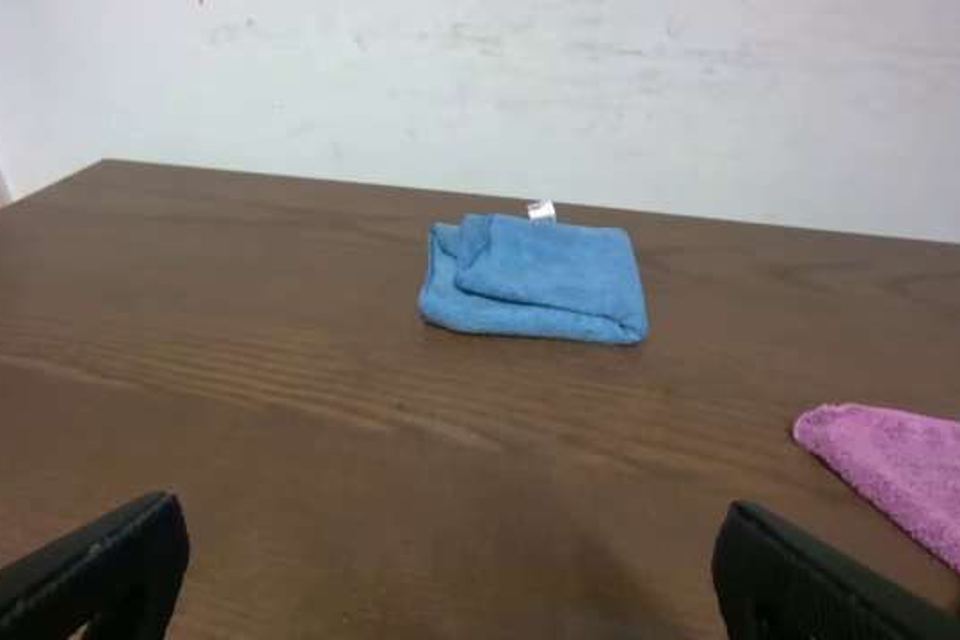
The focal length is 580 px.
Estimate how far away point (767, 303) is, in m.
0.45
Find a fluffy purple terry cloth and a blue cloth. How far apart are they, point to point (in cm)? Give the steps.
Fluffy purple terry cloth: pixel (927, 464), depth ≈ 31.1 cm
Blue cloth: pixel (527, 278), depth ≈ 41.8 cm
Difference across the image ≈ 23.1 cm
Depth difference = 41.8 - 31.1 = 10.7 cm
Total distance = √(difference across the image² + depth difference²) = √(23.1² + 10.7²) = 25.5 cm
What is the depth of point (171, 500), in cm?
9.3
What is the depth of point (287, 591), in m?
0.25
